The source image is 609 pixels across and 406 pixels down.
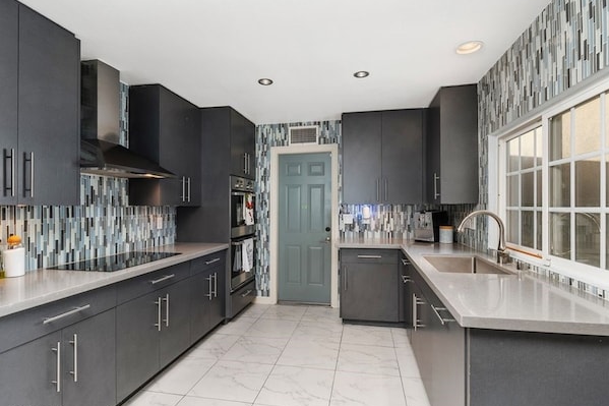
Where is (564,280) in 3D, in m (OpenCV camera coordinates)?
(1.31, 0.39, 1.64)

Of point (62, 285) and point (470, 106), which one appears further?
point (470, 106)

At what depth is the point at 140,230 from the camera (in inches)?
124

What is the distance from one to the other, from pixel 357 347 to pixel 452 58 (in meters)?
2.50

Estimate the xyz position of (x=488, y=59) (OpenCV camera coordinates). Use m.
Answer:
(1.35, -1.05, 2.42)

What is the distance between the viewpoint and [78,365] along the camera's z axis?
174 centimetres

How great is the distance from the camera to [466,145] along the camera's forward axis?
300cm

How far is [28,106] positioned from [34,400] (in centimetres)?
145

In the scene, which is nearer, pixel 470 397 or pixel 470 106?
pixel 470 397

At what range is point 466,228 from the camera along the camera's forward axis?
326 cm

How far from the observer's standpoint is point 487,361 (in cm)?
124

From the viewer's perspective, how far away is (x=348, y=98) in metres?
3.30

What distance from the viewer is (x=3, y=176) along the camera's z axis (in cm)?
166

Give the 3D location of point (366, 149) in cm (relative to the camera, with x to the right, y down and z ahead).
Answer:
(70, -60, 371)

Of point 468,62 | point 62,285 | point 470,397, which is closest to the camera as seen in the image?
point 470,397

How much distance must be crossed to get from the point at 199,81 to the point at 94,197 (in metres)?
1.28

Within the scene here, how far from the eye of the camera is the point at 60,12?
72.5 inches

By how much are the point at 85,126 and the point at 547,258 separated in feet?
10.1

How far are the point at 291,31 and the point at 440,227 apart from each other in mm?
2544

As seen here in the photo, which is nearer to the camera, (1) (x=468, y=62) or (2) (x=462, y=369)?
(2) (x=462, y=369)

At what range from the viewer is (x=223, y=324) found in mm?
3561

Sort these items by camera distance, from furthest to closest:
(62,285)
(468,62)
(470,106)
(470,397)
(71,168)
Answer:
(470,106) → (468,62) → (71,168) → (62,285) → (470,397)

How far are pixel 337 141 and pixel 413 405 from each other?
296 cm
